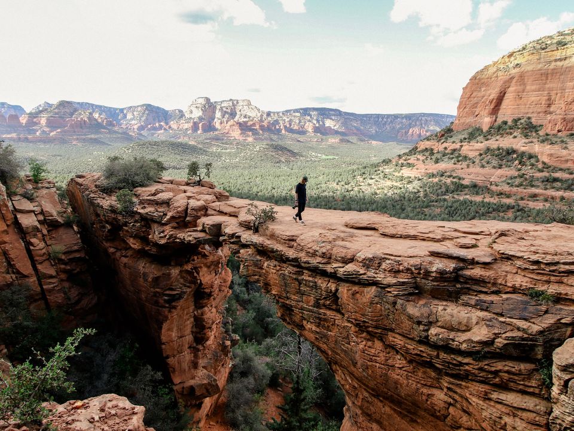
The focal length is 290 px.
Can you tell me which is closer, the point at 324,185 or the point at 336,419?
the point at 336,419

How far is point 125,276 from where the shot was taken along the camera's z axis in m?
14.2

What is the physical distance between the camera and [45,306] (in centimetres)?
1327

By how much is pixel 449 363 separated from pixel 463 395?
766 millimetres

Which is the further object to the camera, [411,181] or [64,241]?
[411,181]

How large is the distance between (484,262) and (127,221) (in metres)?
13.0

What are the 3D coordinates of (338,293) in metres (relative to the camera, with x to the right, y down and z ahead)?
(1.29, 1.97, 7.32)

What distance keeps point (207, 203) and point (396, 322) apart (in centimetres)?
862

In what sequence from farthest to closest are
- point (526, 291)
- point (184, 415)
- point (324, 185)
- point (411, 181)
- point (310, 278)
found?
point (324, 185)
point (411, 181)
point (184, 415)
point (310, 278)
point (526, 291)

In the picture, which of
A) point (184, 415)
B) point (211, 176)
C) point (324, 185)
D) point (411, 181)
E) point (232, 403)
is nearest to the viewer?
point (184, 415)

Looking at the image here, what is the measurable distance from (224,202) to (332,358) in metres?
7.48

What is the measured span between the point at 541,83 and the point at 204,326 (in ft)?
165

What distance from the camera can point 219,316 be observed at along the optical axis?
16547 millimetres

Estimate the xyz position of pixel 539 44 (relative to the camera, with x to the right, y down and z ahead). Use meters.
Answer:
(35.95, -24.35, 41.25)

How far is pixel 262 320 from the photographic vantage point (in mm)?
27094

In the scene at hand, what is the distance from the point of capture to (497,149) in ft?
125

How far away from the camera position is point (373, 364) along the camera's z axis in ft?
23.0

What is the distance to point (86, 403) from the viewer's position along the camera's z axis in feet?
24.6

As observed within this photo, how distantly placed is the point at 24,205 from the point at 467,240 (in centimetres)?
1790

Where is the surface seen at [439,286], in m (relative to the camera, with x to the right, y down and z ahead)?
(3.22, 1.50, 6.12)

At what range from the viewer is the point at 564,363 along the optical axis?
4.51m

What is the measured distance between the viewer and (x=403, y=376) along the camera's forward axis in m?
6.62

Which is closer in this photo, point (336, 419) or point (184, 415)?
point (184, 415)
